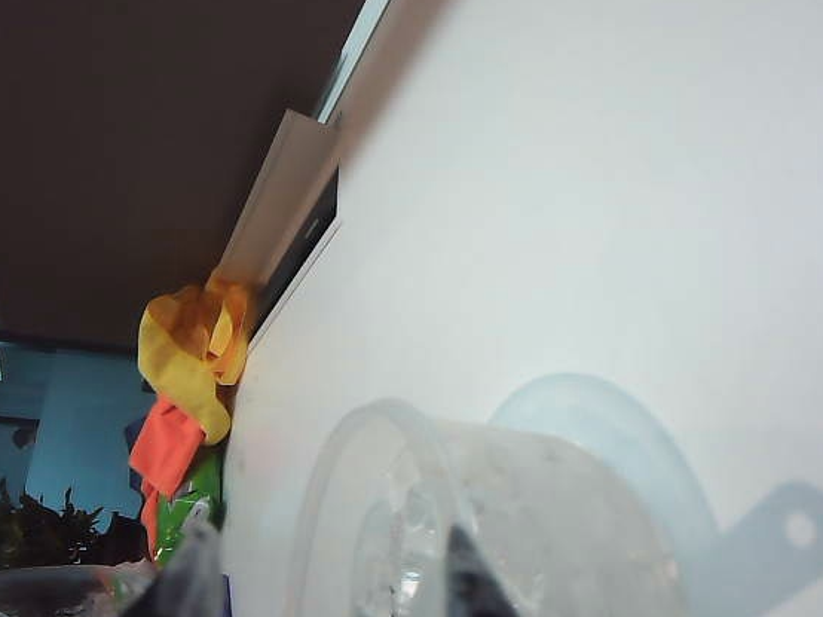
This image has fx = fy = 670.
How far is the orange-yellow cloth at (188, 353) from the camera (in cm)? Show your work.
True size ≈ 13.9 cm
Endpoints: (139, 342), (243, 366)
Size in pixels = sqrt((243 - 139)^2 + (366 - 342)^2) = 107 px
Distance from the camera = focal length * true size / size in pixels = 670 * 13.9 / 107 = 87.0 cm
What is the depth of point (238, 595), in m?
0.696
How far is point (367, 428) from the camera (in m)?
0.236
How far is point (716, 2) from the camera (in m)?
0.220
